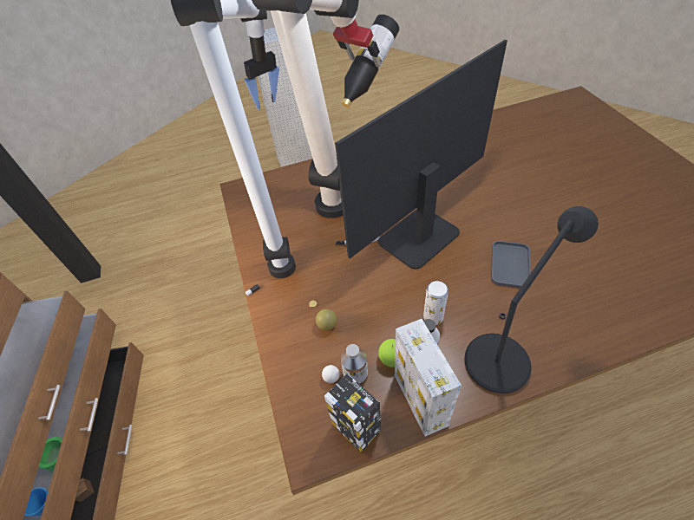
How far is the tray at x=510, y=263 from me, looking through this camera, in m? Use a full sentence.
Along the camera's viewing axis, the tray at x=510, y=263 is 1.255 meters out.
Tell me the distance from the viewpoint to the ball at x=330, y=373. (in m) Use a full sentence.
Measured from the camera, the ball at x=330, y=373 is 1.037 meters away.
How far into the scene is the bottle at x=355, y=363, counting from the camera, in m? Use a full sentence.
In camera coordinates, the bottle at x=355, y=363 has a depth of 0.980 meters.
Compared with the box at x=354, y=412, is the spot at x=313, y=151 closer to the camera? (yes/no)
no
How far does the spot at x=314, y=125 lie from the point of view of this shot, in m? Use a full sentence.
Measured from the camera, the spot at x=314, y=125 is 1.147 meters away.
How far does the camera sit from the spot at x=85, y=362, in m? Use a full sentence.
The picture puts the spot at x=85, y=362 at a depth of 1.535 meters.
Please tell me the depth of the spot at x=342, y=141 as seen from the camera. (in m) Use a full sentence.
The picture puts the spot at x=342, y=141 at a depth of 0.854 meters.
